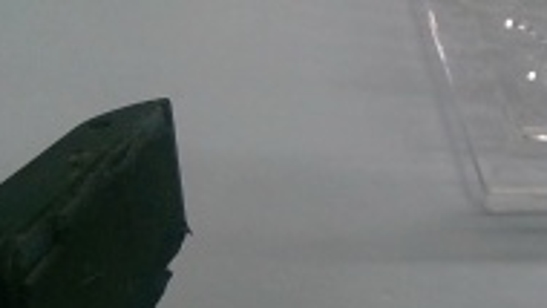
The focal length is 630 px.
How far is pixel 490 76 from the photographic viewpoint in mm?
213

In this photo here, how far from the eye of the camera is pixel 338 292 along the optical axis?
156 millimetres

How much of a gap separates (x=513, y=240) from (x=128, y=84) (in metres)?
0.122

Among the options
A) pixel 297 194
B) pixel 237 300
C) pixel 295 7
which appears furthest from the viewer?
pixel 295 7

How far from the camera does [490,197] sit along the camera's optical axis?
0.175m

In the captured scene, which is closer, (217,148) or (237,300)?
(237,300)

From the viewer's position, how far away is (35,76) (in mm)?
198

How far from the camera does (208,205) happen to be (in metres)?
0.171

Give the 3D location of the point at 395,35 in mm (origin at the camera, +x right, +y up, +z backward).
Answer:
(45, 44, -226)

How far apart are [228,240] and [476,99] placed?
98mm

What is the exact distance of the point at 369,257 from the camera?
0.163 m

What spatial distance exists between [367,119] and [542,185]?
0.190 feet

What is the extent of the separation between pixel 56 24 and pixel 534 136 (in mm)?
152

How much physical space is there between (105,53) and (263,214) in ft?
0.254

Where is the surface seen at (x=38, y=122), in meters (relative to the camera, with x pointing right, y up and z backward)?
(-0.062, 0.009, -0.186)

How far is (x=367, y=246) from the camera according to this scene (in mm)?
166

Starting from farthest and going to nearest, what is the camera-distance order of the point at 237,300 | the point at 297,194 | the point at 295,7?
the point at 295,7, the point at 297,194, the point at 237,300

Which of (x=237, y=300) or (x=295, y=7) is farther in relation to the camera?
(x=295, y=7)

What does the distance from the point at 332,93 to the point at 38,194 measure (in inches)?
5.55

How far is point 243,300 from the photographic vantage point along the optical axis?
0.505ft

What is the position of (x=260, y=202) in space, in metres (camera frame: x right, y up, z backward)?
(-0.003, -0.013, -0.173)

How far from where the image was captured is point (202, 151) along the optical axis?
0.183 meters
